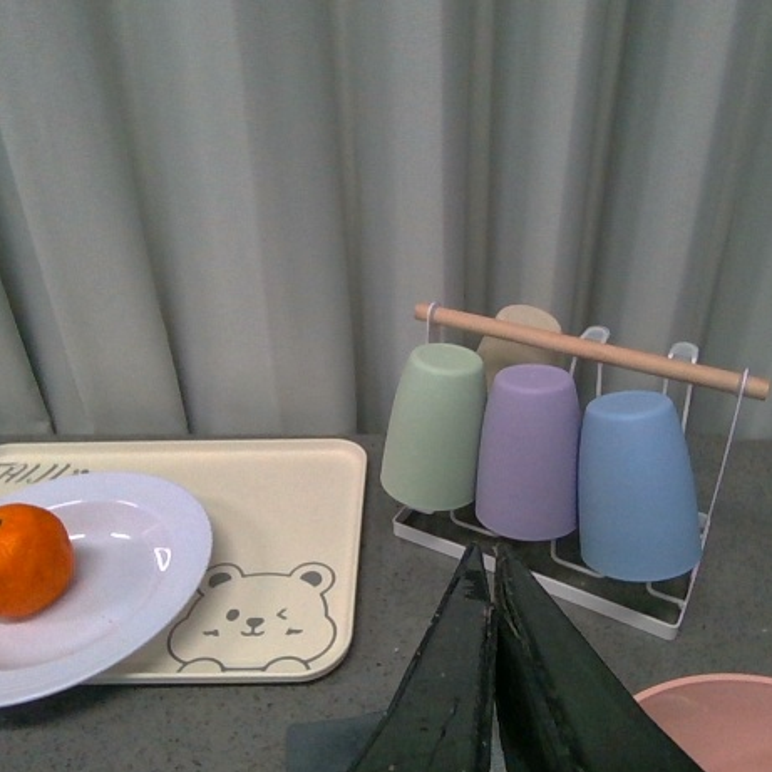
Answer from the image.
**Question:** sideways move needed to align with the orange located at [10, 556]? Use a full sentence.
**Answer:** The TCP must translate sideways to align with the orange located at [10, 556], by 27.7 centimeters to the left.

